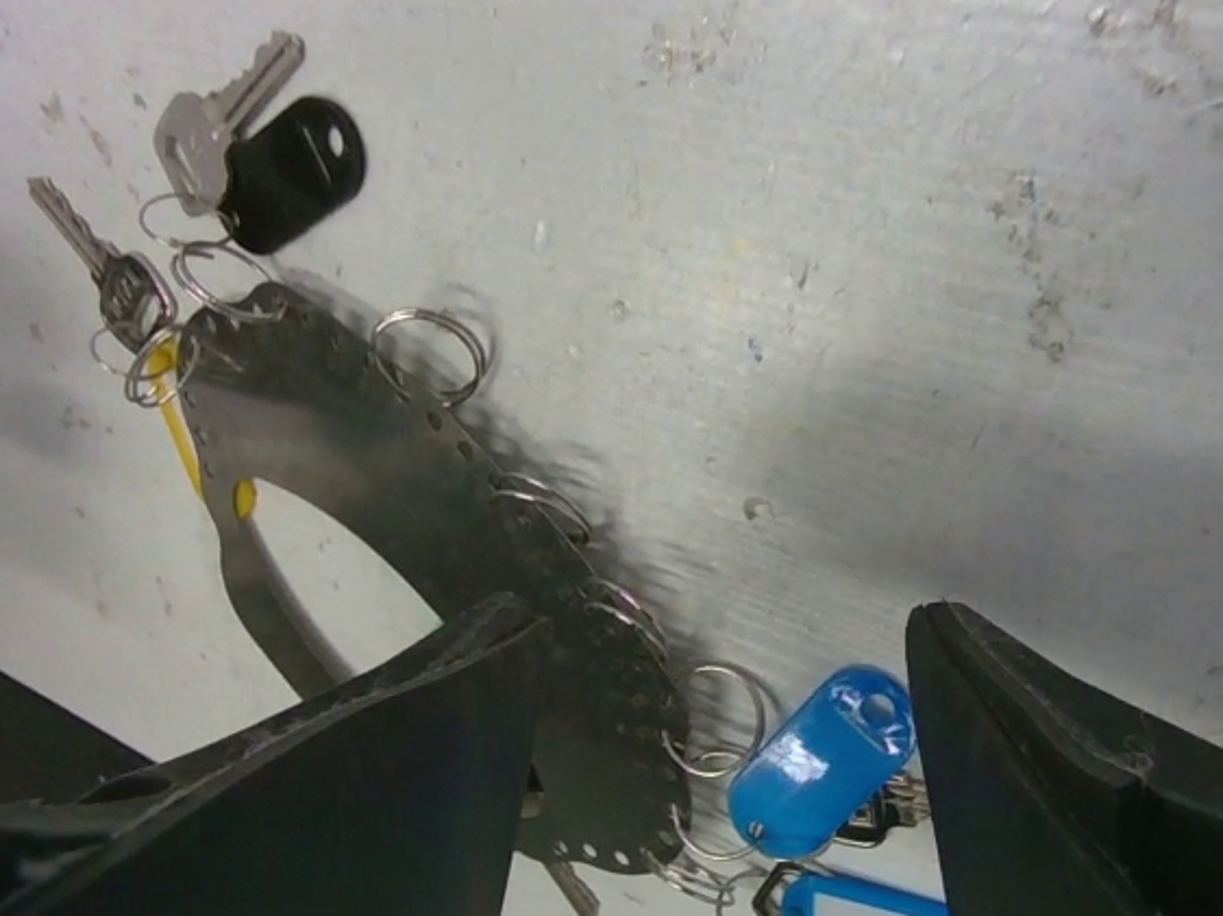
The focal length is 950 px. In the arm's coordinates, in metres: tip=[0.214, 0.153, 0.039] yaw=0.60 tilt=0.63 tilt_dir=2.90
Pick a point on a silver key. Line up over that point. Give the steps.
Silver key: pixel (136, 305)
Where the gripper would land: (809, 520)
Offset right in the image ≈ -0.186 m
Offset up in the image ≈ 0.023 m
Image right, in the arm's axes = (cos(yaw), sin(yaw)) = (cos(0.60), sin(0.60)) = (0.825, 0.565)
Image up, in the arm's axes = (-sin(yaw), cos(yaw)) = (-0.565, 0.825)
Move = offset right · image right + offset up · image up = -0.186 · (0.825, 0.565) + 0.023 · (-0.565, 0.825) = (-0.166, -0.086) m
New position = tip + move = (0.214, 0.153) + (-0.166, -0.086) = (0.048, 0.067) m
Distance to move = √((-0.166)² + (-0.086)²) = 0.187 m
Lined up to begin with (within 0.02 m)? 0.187 ≥ 0.02, so no
